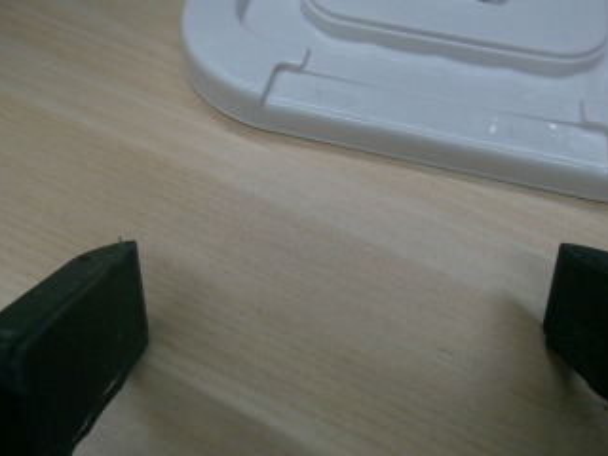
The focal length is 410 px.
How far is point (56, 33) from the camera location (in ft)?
0.471

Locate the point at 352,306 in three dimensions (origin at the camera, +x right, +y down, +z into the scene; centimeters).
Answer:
(1.2, 1.9, 9.9)

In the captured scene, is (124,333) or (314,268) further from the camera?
(314,268)

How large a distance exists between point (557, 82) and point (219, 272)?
113 mm

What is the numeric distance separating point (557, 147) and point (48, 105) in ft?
0.487

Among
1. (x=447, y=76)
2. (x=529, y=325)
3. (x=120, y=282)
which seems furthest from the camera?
(x=447, y=76)

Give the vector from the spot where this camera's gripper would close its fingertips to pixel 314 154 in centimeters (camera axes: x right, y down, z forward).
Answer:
(-0.7, -2.8, 0.7)

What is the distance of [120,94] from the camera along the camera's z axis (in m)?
0.130

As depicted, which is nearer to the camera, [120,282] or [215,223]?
[120,282]

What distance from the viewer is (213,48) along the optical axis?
4.75 inches

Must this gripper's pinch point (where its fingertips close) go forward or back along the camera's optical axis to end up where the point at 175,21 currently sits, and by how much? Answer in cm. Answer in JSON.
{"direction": "forward", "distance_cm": 3.4}

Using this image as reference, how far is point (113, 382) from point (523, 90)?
0.128 metres

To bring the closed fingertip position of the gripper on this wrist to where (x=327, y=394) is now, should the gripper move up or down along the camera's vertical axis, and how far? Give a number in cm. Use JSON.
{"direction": "down", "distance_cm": 3.0}

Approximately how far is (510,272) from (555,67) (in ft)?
0.218

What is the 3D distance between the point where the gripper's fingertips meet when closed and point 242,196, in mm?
30

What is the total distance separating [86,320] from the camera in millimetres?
62

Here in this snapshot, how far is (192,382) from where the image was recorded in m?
0.091

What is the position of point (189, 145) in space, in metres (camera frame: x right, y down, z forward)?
(-0.034, -0.024, 0.121)

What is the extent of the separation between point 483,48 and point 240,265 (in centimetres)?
9.6

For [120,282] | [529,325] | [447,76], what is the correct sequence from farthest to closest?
[447,76] → [529,325] → [120,282]

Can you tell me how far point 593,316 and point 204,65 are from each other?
11.2 centimetres

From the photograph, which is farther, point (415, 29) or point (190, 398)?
point (415, 29)

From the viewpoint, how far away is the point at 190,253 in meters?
0.105

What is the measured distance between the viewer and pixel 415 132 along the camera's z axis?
0.360 feet

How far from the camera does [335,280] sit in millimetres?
102

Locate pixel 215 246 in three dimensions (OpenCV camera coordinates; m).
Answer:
(-0.023, 0.005, 0.106)

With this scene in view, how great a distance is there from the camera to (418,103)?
0.371 ft
